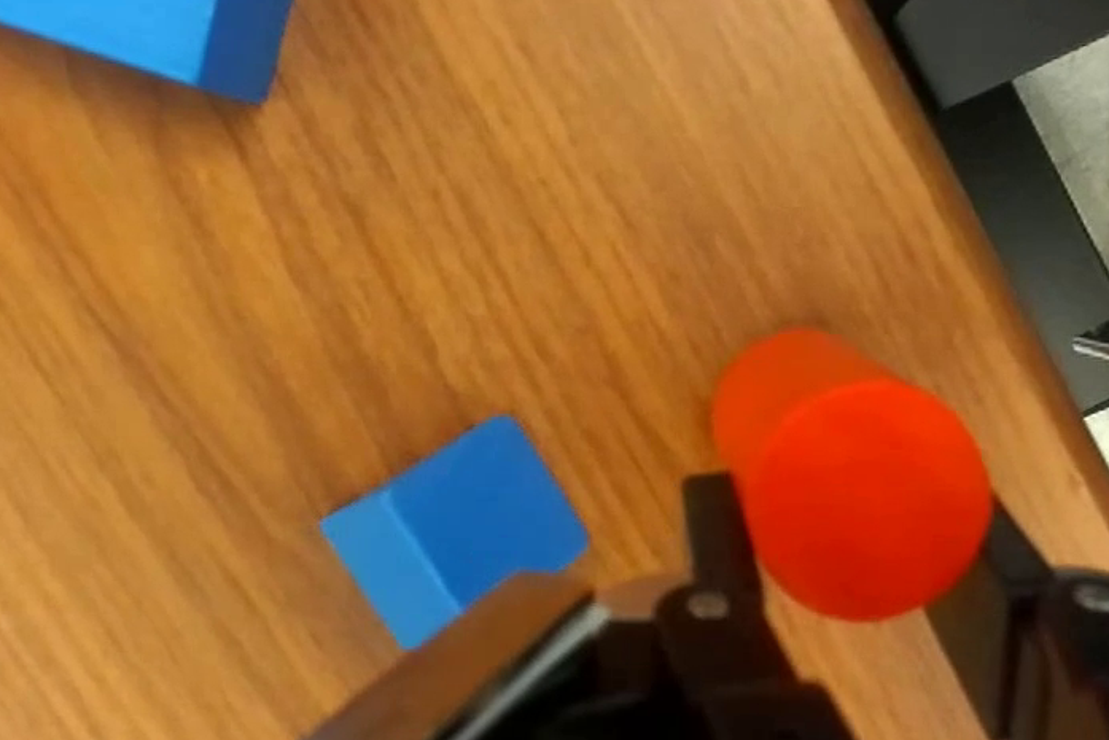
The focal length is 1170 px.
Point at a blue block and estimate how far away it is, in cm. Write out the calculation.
Pixel: (470, 521)
Edges: (365, 592), (553, 478)
Apparent span = sqrt((553 - 365)^2 + (592 - 478)^2) = 220 px
Physical span ≈ 3.8 cm
Depth = focal length * physical span / apparent span = 1170 * 3.8 / 220 = 20.2 cm
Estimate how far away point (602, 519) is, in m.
0.208
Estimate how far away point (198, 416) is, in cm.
20.7
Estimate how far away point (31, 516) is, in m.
0.211
